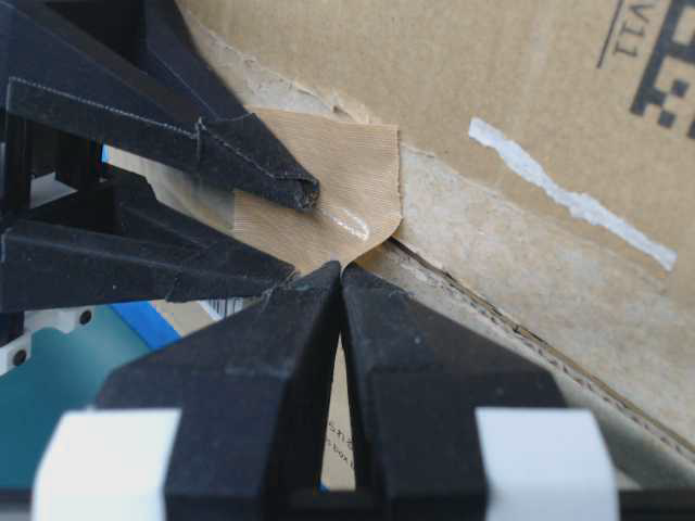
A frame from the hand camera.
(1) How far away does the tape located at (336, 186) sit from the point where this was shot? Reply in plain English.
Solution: The z-distance from the camera to the tape located at (336, 186) is 15.7 centimeters.
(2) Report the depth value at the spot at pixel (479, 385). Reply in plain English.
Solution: The spot at pixel (479, 385) has a depth from the camera of 7.2 centimeters.
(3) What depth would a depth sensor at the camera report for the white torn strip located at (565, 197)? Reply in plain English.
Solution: The depth of the white torn strip located at (565, 197) is 11.5 centimeters.
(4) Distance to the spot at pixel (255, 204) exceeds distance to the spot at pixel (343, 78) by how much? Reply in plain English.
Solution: Behind the spot at pixel (343, 78), at a greater camera distance, sits the spot at pixel (255, 204), by 2.7 centimeters.
